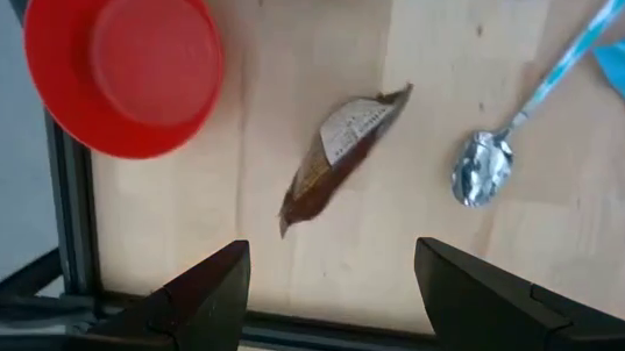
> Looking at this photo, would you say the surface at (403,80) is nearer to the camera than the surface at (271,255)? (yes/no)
Yes
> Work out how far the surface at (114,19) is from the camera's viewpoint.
Close to 24.5 centimetres.
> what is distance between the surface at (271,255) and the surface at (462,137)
Close to 16.3 centimetres.
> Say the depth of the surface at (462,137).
Approximately 26.2 centimetres.
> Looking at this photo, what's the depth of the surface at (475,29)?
The surface at (475,29) sits about 24.3 centimetres away.
